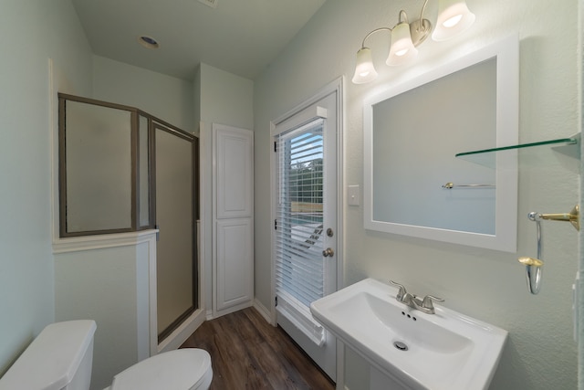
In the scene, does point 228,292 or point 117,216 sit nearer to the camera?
point 117,216

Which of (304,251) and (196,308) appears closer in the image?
(304,251)

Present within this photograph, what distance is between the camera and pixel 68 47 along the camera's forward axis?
1393 mm

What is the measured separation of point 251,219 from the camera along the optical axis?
2.37 meters

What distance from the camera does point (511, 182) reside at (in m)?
0.69

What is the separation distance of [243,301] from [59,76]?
2.35 meters

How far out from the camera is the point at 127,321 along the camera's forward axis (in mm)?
1317

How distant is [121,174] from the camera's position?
53.6 inches

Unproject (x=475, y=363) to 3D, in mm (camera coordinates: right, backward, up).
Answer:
(534, -590, -490)

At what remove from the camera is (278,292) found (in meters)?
1.89

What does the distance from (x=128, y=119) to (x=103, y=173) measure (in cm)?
40

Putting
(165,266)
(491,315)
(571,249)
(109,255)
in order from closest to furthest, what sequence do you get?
(571,249)
(491,315)
(109,255)
(165,266)

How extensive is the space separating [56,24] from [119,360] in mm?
2072

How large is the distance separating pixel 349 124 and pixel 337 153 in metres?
0.19

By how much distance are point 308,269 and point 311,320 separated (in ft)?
1.14

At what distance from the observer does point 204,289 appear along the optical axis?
82.0 inches

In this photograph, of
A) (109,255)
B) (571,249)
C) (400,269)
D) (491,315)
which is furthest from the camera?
(109,255)

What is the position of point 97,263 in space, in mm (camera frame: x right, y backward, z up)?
(-1188, -1238, -417)

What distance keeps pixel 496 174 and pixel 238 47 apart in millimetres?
2123

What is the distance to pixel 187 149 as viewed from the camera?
6.63ft

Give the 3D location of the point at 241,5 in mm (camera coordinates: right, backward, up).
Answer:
(-364, -1460, 1365)

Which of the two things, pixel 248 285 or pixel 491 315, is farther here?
pixel 248 285

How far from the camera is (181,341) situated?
5.77 ft
